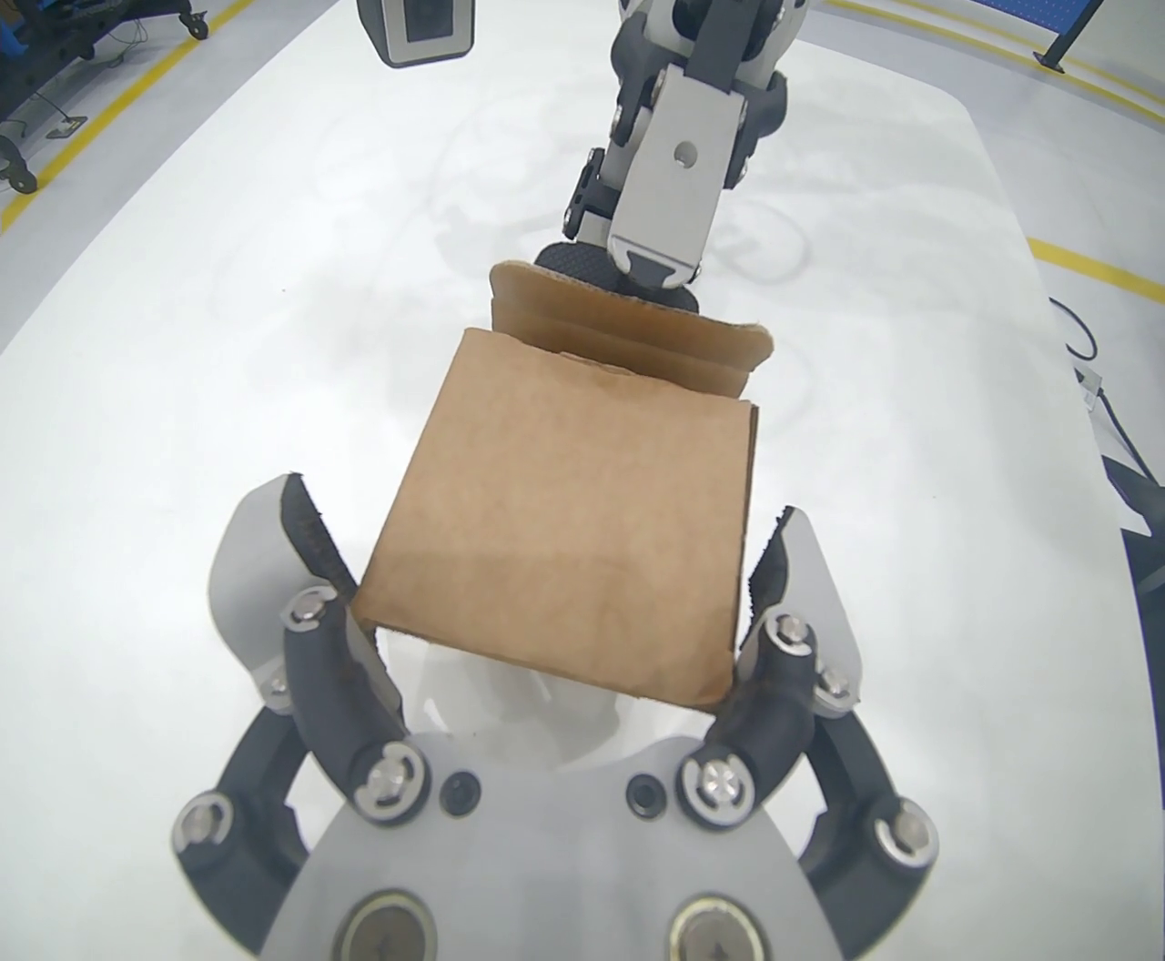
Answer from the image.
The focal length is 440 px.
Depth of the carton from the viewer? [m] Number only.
0.108
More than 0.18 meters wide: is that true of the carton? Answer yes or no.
no
